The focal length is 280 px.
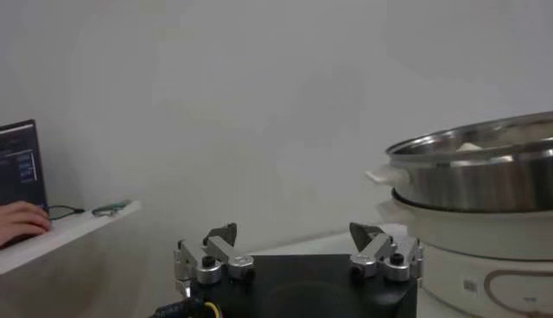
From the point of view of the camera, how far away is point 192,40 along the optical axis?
0.714 metres

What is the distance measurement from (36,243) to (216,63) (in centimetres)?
51.7

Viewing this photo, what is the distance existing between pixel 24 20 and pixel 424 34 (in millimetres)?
1022

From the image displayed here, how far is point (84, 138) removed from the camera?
2.508ft

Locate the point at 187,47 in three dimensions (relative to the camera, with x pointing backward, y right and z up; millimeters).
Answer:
(-717, -234, 290)

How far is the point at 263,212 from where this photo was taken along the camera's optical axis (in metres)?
0.760

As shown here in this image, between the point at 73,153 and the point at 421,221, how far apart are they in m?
0.856

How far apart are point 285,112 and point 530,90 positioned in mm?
609

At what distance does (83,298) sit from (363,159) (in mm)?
893

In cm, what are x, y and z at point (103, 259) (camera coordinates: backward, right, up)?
(-80.5, -50.4, -28.0)

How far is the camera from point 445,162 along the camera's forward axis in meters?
0.326

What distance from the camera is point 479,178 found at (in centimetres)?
30.3

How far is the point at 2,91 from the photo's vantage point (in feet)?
2.504

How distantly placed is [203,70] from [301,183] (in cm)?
38.5

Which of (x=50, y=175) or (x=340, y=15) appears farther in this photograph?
(x=50, y=175)

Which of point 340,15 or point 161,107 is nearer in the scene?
point 340,15

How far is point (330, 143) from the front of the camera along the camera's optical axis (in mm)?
729

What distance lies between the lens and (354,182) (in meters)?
0.740

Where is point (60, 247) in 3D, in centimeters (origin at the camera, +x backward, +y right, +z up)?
(-80.9, -62.9, -24.7)

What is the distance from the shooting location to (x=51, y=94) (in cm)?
75.6

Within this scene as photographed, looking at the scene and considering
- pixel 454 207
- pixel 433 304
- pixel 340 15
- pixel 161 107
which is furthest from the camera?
pixel 161 107

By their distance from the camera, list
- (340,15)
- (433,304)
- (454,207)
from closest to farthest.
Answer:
(454,207) → (433,304) → (340,15)
